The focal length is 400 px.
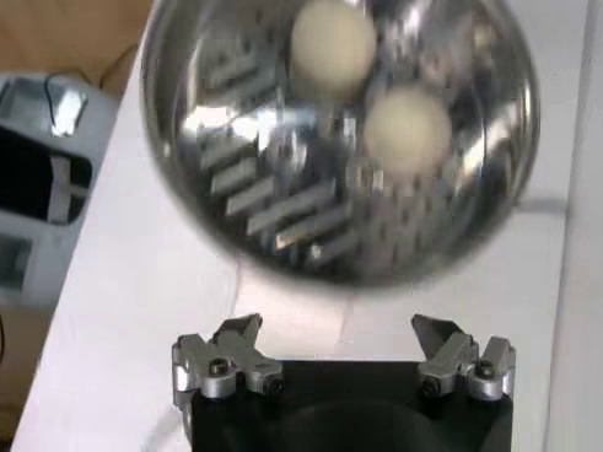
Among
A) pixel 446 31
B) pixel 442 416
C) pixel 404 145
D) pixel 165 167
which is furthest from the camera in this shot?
pixel 446 31

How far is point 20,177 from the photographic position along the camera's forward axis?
0.880 metres

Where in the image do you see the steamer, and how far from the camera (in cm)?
(204, 184), 34.4 cm

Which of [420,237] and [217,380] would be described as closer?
[217,380]

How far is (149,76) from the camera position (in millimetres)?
289

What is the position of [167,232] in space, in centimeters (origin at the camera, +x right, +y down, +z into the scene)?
(-15.7, 0.8, 48.1)

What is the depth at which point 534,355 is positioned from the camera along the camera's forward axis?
0.485 m

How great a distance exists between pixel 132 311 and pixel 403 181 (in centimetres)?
33.4

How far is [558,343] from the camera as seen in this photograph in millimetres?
488

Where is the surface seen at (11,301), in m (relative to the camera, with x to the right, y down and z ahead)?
(-0.681, 0.178, 0.969)

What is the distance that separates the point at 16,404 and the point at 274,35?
123.1cm

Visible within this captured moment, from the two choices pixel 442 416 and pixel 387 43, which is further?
pixel 387 43

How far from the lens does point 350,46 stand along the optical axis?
1.082 ft

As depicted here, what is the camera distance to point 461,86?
36.9 cm

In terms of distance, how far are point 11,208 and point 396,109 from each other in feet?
3.014

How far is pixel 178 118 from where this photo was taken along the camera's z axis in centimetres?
34.8

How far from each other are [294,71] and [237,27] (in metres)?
0.066

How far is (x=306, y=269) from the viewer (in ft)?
1.077
